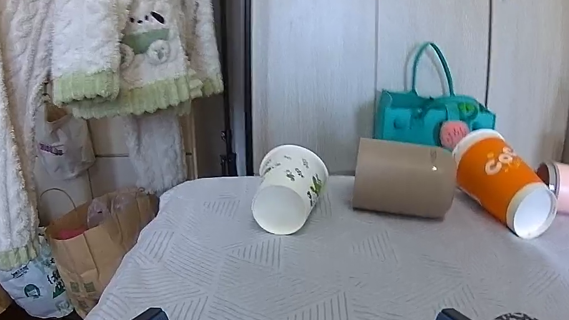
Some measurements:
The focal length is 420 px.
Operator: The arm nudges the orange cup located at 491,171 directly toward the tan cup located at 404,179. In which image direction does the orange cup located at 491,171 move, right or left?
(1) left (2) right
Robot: (1) left
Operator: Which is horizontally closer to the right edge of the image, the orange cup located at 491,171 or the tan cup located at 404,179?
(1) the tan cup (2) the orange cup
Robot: (2) the orange cup
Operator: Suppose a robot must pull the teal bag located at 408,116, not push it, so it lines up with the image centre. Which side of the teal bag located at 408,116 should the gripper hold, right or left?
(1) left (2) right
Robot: (1) left
